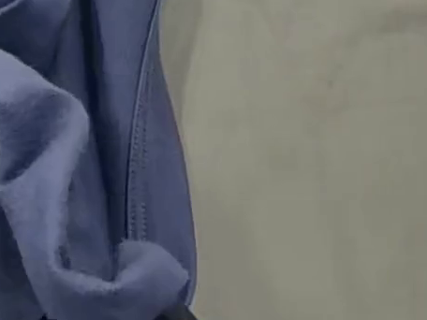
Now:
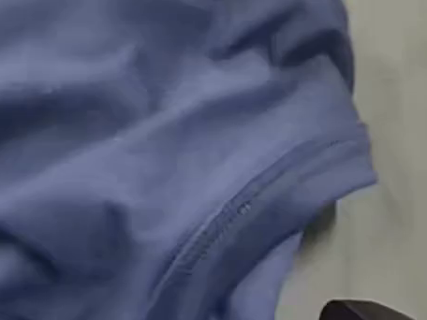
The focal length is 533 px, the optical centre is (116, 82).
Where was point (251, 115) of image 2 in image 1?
moved
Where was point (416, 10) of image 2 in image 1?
out of view
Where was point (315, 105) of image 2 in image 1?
moved
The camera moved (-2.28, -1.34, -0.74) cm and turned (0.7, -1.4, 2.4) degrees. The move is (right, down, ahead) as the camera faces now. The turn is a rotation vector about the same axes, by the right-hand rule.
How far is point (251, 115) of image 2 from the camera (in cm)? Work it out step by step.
Same point in image 1: it moved, so can't triangulate
Depth by eye ~ 15.9 cm
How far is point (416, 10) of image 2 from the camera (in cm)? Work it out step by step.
Same point in image 1: out of view, so can't triangulate
Depth by eye ~ 20.7 cm
